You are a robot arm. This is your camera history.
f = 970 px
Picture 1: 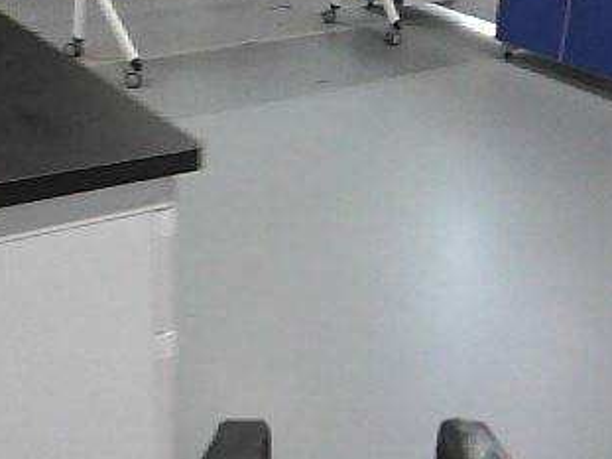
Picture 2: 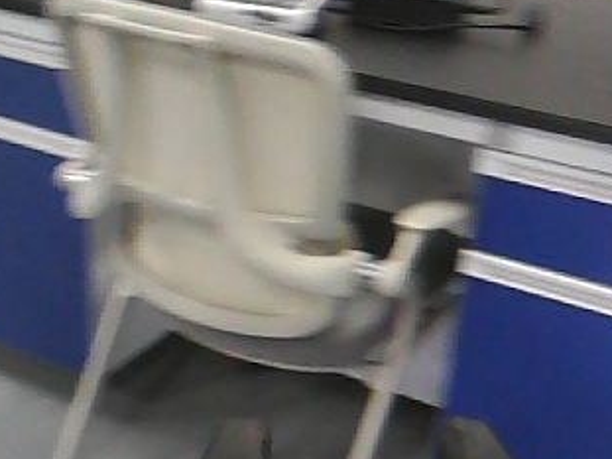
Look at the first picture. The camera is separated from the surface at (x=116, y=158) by 2.7 ft.
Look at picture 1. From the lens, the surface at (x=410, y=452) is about 6.0 ft away.
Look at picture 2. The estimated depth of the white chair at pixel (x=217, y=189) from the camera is 3.9 ft.
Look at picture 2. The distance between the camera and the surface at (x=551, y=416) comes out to 4.4 ft.
